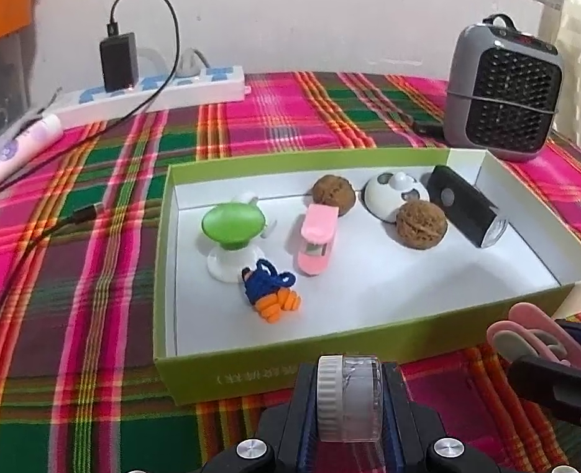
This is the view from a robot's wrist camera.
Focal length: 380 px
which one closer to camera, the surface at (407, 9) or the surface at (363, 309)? The surface at (363, 309)
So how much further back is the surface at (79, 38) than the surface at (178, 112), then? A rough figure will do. Approx. 74mm
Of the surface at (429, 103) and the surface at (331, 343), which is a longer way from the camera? The surface at (429, 103)
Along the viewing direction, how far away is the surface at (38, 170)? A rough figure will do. Approx. 313mm
